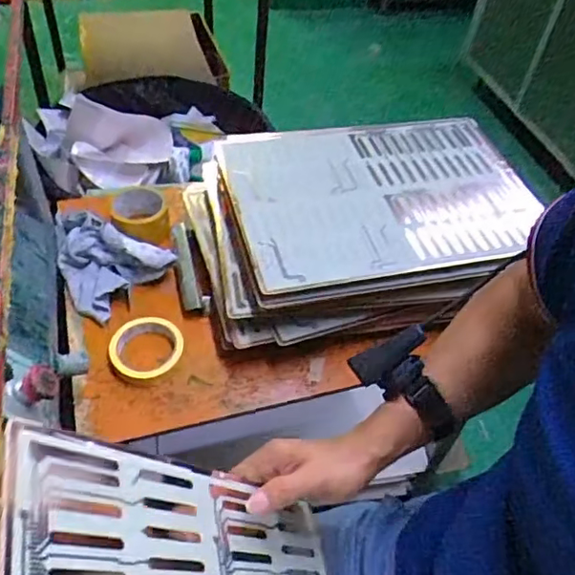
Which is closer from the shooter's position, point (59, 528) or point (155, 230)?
point (59, 528)

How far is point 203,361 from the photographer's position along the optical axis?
0.79 metres

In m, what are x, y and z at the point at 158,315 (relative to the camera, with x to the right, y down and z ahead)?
(-0.184, 0.040, 0.825)

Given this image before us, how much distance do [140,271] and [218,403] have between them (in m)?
0.24

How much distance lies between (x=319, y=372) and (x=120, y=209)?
0.40 meters

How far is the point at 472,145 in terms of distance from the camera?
927mm

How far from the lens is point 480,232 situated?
2.674 ft

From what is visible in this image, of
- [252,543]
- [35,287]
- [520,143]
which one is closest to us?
[252,543]

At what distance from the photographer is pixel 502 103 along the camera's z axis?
1.97m

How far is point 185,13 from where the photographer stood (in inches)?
73.83

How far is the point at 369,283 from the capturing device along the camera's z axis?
747 mm

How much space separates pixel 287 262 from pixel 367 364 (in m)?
0.27

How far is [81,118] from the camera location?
1.12 metres

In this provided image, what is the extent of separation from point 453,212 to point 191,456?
0.49 meters

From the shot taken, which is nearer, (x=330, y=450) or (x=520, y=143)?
(x=330, y=450)

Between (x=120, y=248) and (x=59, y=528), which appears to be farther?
(x=120, y=248)

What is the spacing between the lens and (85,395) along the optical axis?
0.75 m

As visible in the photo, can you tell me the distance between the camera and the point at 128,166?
3.546ft

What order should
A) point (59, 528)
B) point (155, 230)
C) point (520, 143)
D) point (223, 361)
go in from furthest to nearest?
1. point (520, 143)
2. point (155, 230)
3. point (223, 361)
4. point (59, 528)

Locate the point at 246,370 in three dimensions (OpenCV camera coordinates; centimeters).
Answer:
(-5.5, 11.1, 78.3)

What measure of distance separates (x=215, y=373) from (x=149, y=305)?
15.4 cm

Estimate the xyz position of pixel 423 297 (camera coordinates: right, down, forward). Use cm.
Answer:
(18.3, 1.4, 78.5)

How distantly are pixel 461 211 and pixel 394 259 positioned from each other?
0.502 ft
